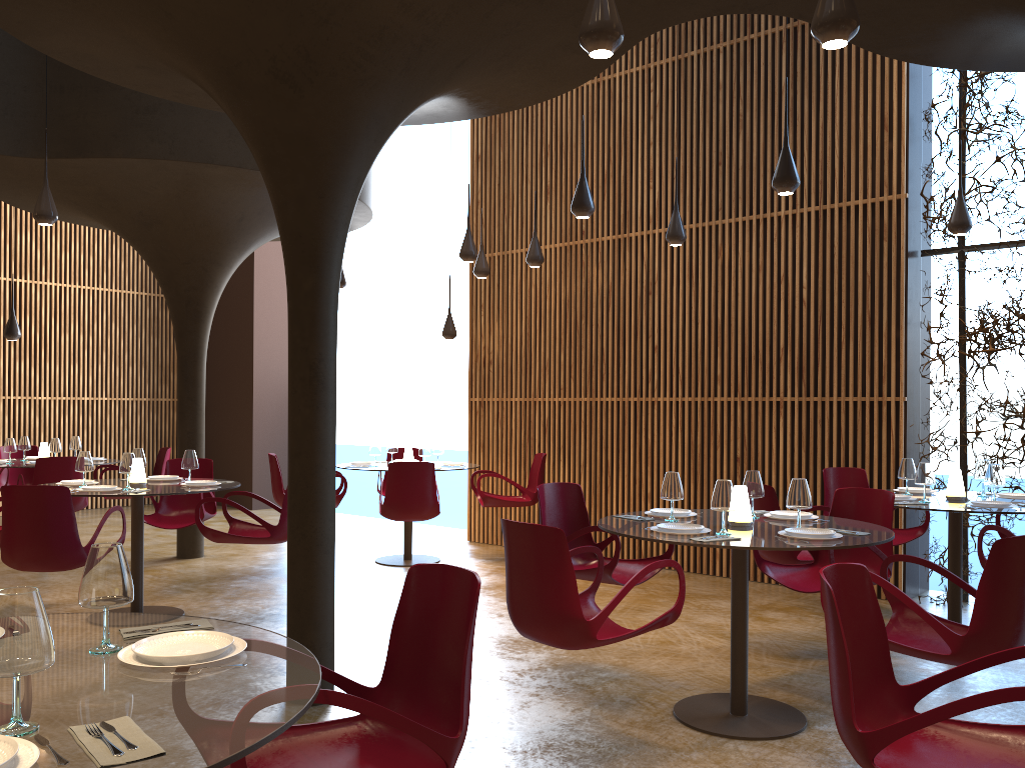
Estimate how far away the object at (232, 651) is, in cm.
242.2
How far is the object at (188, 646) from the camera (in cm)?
242.2
